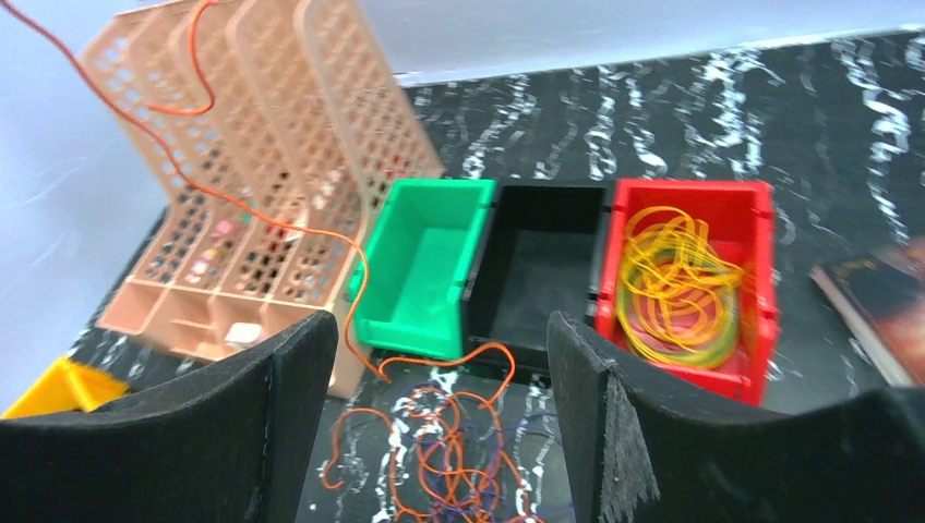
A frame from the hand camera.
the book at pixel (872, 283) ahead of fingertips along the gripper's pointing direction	145 millimeters
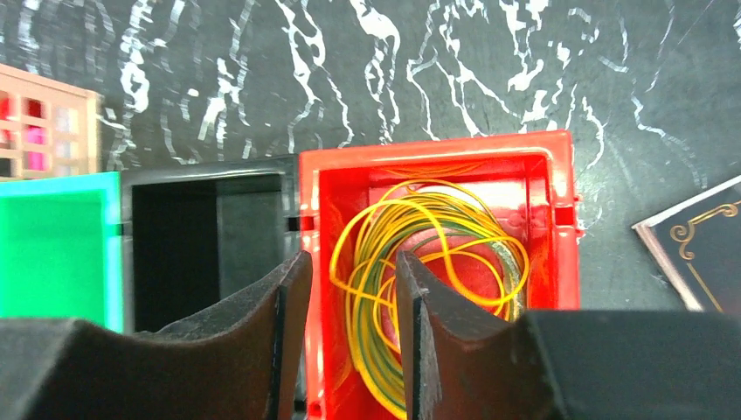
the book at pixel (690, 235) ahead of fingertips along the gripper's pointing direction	27 millimeters
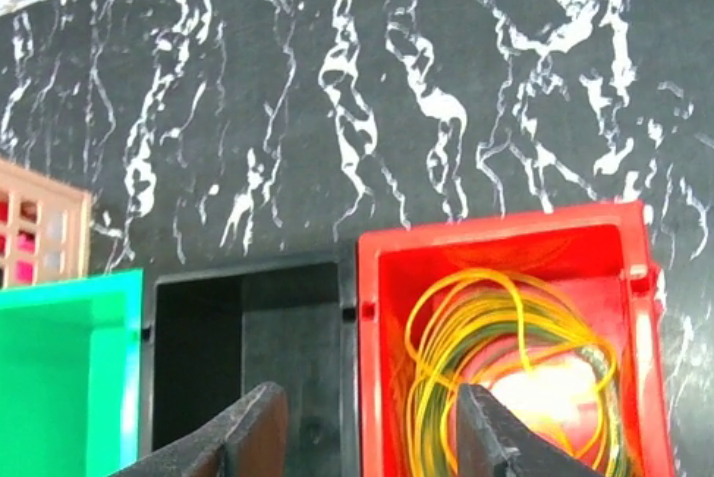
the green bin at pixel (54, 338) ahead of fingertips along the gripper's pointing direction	170 millimeters
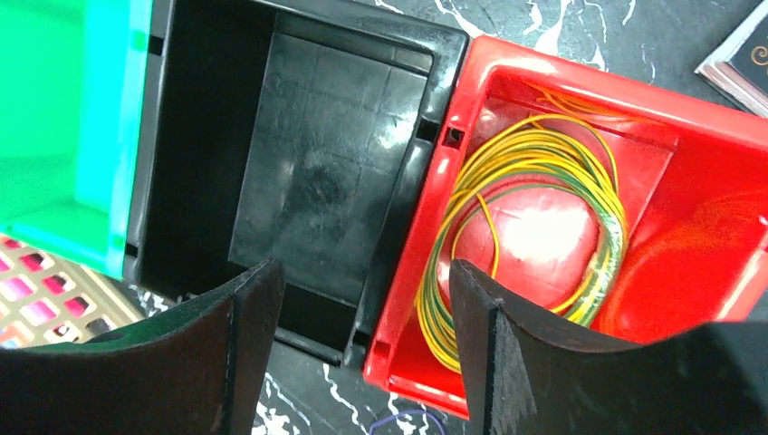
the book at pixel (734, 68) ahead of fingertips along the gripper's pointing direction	72 millimeters
